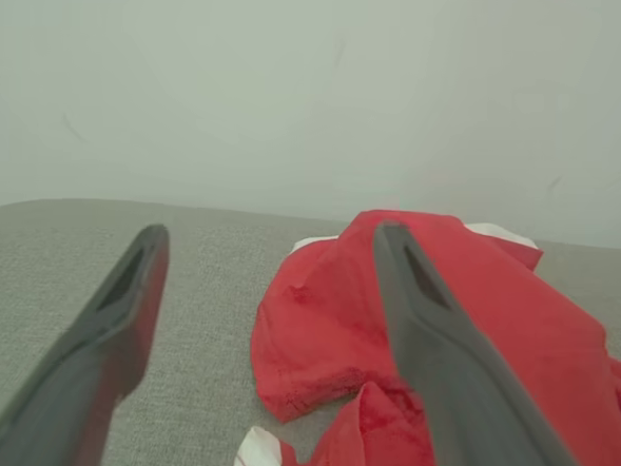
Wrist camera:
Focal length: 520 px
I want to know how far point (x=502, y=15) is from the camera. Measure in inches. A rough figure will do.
22 in.

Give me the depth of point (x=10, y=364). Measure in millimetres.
269 mm.

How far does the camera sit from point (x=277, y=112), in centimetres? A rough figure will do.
59 cm.

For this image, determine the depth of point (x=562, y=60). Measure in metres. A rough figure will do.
0.57 m.

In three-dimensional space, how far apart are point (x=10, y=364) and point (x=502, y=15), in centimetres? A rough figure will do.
55 cm.

